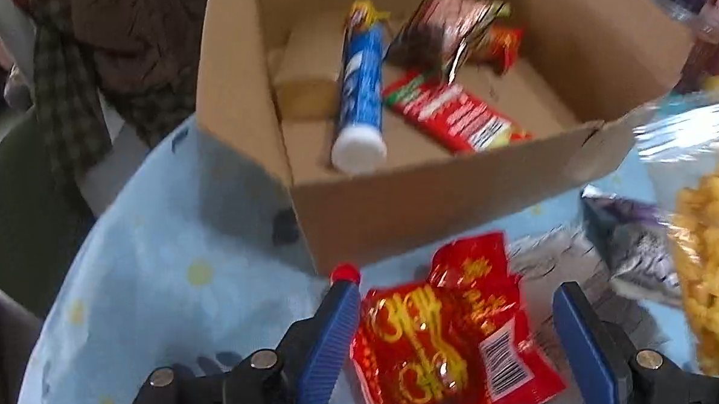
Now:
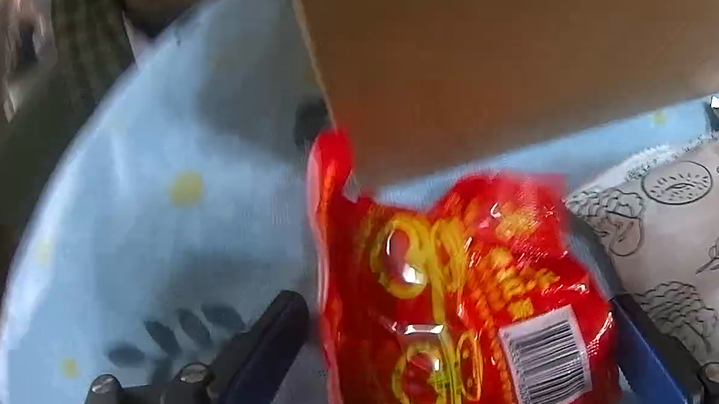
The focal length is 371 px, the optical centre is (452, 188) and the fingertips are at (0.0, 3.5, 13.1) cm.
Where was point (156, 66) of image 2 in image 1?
[160, 173]
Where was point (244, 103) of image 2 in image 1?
[234, 212]
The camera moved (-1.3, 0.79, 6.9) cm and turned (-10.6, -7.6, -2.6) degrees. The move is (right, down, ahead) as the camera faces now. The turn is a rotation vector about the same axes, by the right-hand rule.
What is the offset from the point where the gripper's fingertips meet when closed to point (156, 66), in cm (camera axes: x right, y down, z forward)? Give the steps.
Match in image 1: (160, 173)
Lens distortion: large, but it mostly cancels out here
Without the rotation = (160, 173) rotated by (10.6, 7.6, 2.6) degrees = (229, 96)
Shift in x = 229 - 156 = 73 px
Pixels from centre = 229 - 452 = -223 px
Depth = (focal length · move right - pixels from centre · move ahead) / shift = (371 · (-1.3) - (-223) · 6.9) / 73 = (-482.3 - (-1538.7)) / 73 = 1056.4 / 73 = 14.5 cm
Right of the camera ≈ -16.1 cm
Down from the camera ≈ -6.7 cm
Offset = (right, down, depth) - fingertips = (-16.1, -6.7, 14.5) - (0.0, 3.5, 13.1) = (-16.1, -10.2, 1.4) cm
Between the fingers? no
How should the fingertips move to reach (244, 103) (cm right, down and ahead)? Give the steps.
Match in image 1: (234, 212)
Lens distortion: too large to triangulate
Estimated depth ≈ 13.6 cm
Right of the camera ≈ -8.8 cm
Down from the camera ≈ -3.6 cm
Offset = (right, down, depth) - fingertips = (-8.8, -3.6, 13.6) - (0.0, 3.5, 13.1) = (-8.8, -7.1, 0.5) cm
Between the fingers? no
